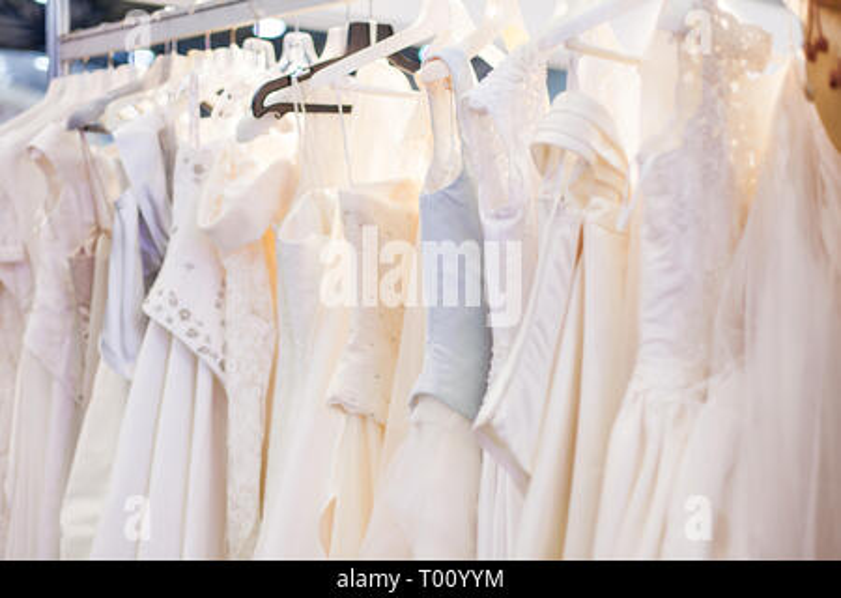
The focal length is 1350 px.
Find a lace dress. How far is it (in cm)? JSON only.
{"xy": [507, 240], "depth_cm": 228.1}
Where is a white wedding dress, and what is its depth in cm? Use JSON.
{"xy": [174, 400], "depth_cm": 271.0}
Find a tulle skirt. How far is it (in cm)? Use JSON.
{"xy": [428, 490], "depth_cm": 229.7}
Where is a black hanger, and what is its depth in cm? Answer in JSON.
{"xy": [352, 47], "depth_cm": 276.6}
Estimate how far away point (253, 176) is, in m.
2.712
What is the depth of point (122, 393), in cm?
281.6
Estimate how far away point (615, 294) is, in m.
2.169
